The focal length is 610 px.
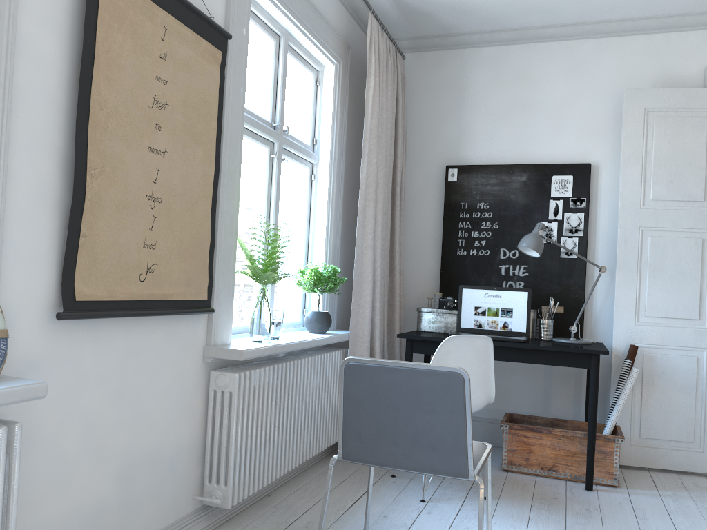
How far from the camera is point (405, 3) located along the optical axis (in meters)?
3.84

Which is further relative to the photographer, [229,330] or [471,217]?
[471,217]

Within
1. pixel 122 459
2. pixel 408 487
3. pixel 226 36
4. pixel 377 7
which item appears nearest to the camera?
pixel 122 459

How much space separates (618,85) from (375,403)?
3.07 metres

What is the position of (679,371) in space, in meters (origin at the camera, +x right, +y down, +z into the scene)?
(1.97, 0.58, 3.71)

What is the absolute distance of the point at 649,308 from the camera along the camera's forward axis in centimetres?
374

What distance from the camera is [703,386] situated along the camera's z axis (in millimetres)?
3683

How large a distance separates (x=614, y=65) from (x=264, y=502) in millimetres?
3425

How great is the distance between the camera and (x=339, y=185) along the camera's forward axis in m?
3.78

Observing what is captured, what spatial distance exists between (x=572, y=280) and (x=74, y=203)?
124 inches

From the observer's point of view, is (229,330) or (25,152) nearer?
(25,152)

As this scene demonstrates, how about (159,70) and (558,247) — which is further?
(558,247)

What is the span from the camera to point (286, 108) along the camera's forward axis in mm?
3373

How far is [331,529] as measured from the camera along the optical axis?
257 centimetres

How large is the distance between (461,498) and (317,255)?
61.9 inches

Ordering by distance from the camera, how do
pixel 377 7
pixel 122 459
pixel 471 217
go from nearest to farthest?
pixel 122 459, pixel 377 7, pixel 471 217

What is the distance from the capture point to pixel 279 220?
132 inches

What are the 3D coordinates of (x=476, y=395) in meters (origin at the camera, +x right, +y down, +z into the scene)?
(0.61, 0.59, 3.03)

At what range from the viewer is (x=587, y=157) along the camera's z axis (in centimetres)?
403

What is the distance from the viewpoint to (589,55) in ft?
13.3

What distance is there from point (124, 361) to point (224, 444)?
63cm

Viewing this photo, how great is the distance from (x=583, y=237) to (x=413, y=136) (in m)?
1.38

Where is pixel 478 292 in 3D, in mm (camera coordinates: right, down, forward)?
(789, 105, 3855)
